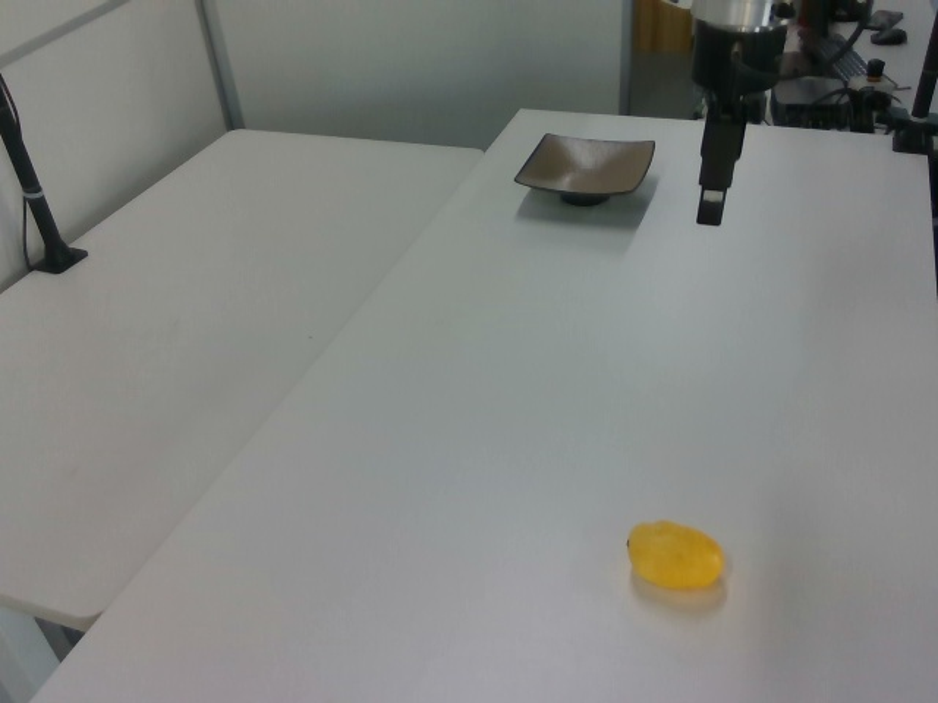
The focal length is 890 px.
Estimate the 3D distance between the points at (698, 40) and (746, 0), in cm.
6.0
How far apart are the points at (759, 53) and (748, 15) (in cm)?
3.6
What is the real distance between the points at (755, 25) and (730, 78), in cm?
4.6
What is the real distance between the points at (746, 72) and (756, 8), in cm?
5.3
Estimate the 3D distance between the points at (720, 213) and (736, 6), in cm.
17.4
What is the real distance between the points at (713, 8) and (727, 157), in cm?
11.9
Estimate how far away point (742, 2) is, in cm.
70.5
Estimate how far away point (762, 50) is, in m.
0.730
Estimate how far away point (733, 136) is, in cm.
73.7
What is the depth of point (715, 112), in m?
0.762
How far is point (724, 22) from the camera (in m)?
0.719
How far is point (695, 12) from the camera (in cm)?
74.2
